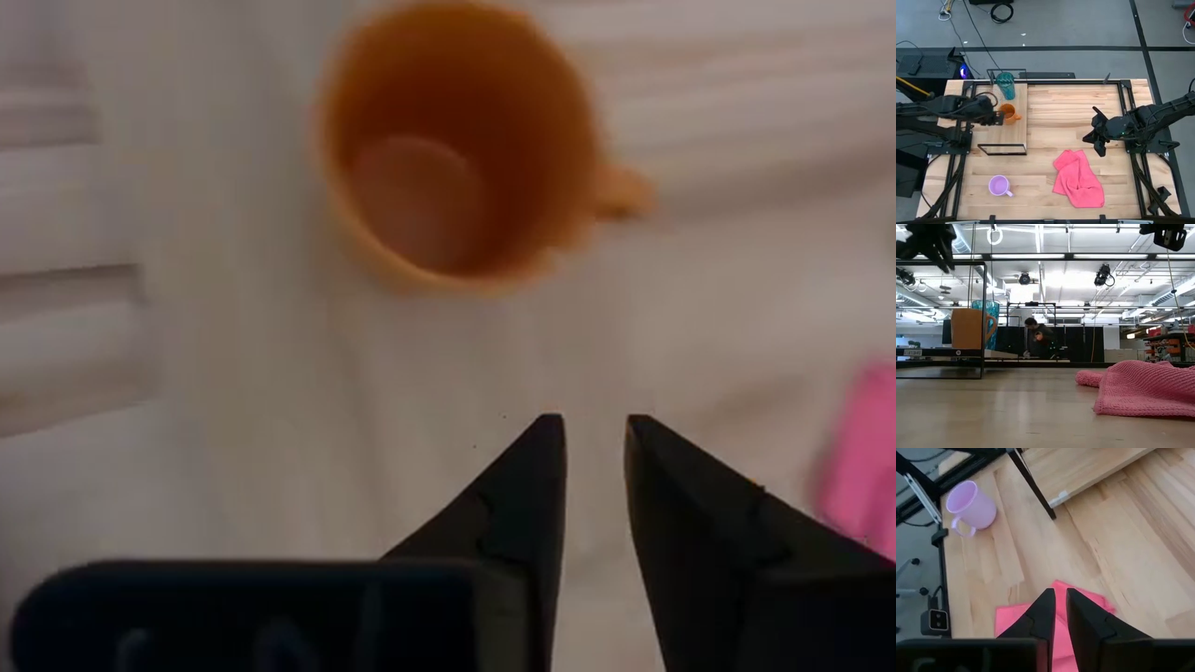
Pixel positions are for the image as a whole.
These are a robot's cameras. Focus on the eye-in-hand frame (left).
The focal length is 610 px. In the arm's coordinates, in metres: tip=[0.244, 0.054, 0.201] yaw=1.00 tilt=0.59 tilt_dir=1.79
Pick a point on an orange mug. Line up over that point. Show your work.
Orange mug: pixel (451, 158)
Going straight down, the gripper lands at: (398, 404)
Gap right in the image ≈ 0.020 m
Gap up in the image ≈ 0.109 m
Image right, in the arm's axes = (cos(yaw), sin(yaw)) = (cos(1.00), sin(1.00)) = (0.540, 0.841)
Image up, in the arm's axes = (-sin(yaw), cos(yaw)) = (-0.841, 0.540)
Move = gap right × image right + gap up × image up = 0.020 × (0.540, 0.841) + 0.109 × (-0.841, 0.540) = (-0.081, 0.076) m
New position = tip + move = (0.244, 0.054) + (-0.081, 0.076) = (0.163, 0.130) m
Distance to move = √((-0.081)² + 0.076²) = 0.111 m
Lined up already (within 0.02 m)? 0.111 ≥ 0.02, so no
